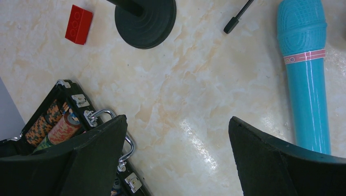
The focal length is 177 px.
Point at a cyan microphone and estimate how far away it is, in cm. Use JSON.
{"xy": [306, 81], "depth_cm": 19.0}
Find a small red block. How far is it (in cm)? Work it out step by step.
Location: (79, 24)
Edge pixels: (68, 22), (89, 27)
Apparent size = sqrt((89 - 68)**2 + (27 - 22)**2) = 22 px
Actual size ~ 3.9 cm
Depth = focal length * actual size / apparent size = 177 * 3.9 / 22 = 31.4 cm
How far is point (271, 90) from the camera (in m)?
0.23
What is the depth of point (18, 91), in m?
0.45
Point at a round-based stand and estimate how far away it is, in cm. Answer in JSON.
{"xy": [146, 20], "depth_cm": 27.4}
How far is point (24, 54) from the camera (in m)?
0.43
